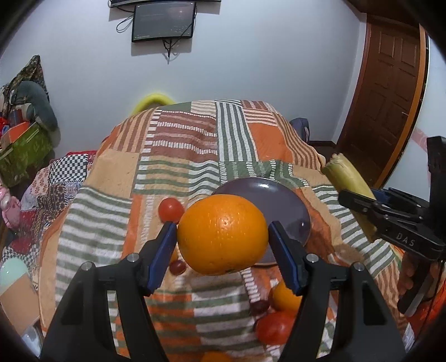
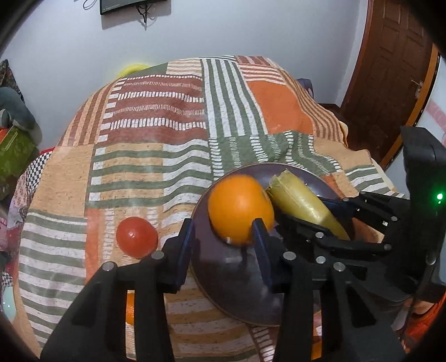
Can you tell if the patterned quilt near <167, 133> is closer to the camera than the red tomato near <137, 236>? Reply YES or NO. NO
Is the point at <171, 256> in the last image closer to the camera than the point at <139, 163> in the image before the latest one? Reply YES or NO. YES
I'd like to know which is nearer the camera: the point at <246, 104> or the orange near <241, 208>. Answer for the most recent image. the orange near <241, 208>
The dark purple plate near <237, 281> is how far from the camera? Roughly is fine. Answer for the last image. around 14 cm
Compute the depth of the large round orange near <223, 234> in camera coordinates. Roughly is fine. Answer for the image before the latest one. around 10 cm
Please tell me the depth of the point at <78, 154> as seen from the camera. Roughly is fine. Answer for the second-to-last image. around 54 cm
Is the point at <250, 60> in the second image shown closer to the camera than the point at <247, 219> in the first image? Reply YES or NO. NO
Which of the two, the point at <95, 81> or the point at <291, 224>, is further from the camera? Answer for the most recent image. the point at <95, 81>
